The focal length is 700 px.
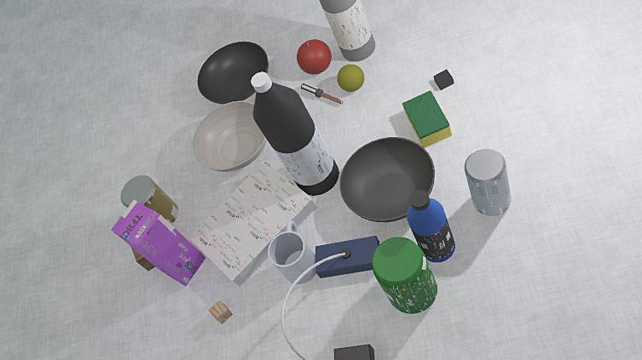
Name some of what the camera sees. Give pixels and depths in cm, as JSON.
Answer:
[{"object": "ball", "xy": [350, 77], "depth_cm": 141.3}, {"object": "bottle", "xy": [430, 227], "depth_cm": 110.2}, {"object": "bowl", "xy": [385, 178], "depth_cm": 132.1}, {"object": "block", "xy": [443, 79], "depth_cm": 138.0}]

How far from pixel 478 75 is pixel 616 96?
0.26 metres

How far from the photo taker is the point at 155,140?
5.123 ft

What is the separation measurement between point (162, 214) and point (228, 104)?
27.6cm

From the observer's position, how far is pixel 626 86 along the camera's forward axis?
4.172ft

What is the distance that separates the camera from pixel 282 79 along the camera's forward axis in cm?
153.7

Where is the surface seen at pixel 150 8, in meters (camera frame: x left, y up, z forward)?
(0.445, 0.450, 1.808)

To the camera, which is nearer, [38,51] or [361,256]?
[361,256]

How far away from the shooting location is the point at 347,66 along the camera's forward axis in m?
1.42

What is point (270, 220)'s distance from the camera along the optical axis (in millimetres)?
1316

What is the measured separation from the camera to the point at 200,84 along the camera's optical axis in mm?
1555

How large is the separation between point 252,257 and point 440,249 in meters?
0.35

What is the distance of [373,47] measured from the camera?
149.3cm

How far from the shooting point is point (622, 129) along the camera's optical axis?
1.23 meters

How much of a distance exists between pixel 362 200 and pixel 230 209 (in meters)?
0.26

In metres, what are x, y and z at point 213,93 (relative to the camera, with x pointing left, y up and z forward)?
(0.242, 0.196, 1.561)

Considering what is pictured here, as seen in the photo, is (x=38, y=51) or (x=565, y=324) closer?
(x=565, y=324)
